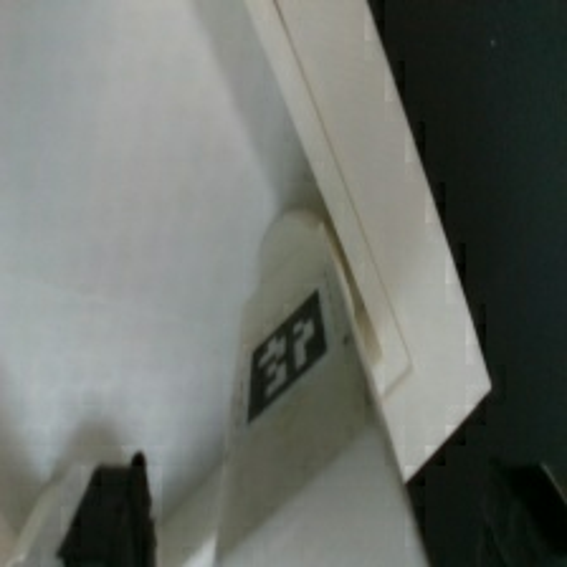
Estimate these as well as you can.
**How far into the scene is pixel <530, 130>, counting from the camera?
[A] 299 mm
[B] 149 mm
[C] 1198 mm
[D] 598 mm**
B

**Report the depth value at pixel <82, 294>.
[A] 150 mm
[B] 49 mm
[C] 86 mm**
A

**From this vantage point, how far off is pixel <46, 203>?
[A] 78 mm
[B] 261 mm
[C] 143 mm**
C

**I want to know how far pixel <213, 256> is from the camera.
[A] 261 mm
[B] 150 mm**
B

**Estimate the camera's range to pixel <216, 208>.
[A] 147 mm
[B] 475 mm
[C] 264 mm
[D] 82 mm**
A

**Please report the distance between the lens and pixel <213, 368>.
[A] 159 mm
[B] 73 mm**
A

